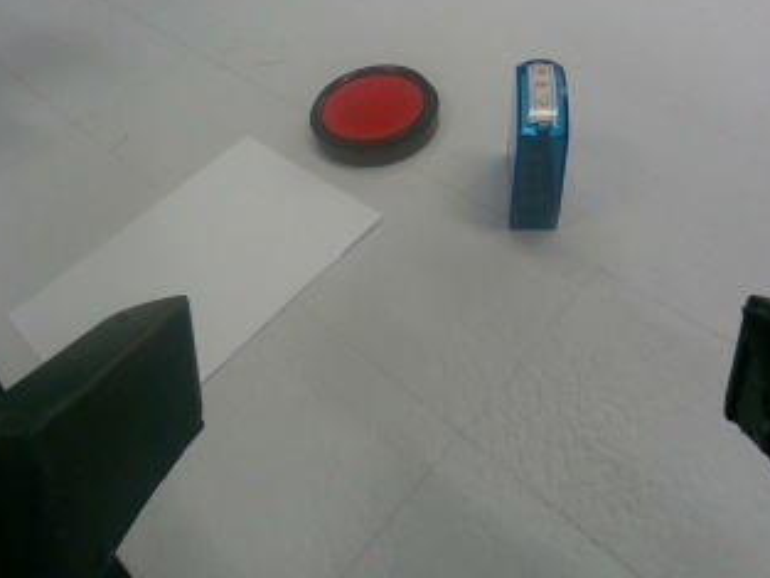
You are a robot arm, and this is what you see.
For the small blue rectangular plastic stamp, the width is 0.021 meters.
Of the small blue rectangular plastic stamp and the paper sheet, the one in front from the camera's view is the small blue rectangular plastic stamp.
Taking its longest dimension, the small blue rectangular plastic stamp measures about 0.069 meters.
Measured point to point, the paper sheet at (237,239) and the small blue rectangular plastic stamp at (537,146) are 0.146 meters apart.
